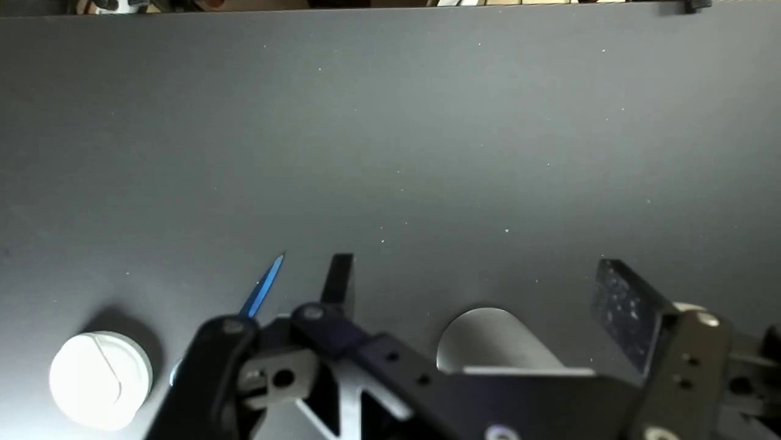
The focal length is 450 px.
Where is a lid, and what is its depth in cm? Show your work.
Position in the image: (101, 380)
Edge pixels: (59, 350), (140, 406)
Size in pixels = √((140 - 59)² + (406 - 350)²) = 98 px
Physical size ≈ 8.7 cm
Distance = focal length × physical size / size in pixels = 450 × 8.7 / 98 = 39.9 cm
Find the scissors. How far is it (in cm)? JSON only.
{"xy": [263, 289], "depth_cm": 42.3}
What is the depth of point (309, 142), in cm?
41.4
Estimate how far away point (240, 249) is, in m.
0.420
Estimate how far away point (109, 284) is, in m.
0.415
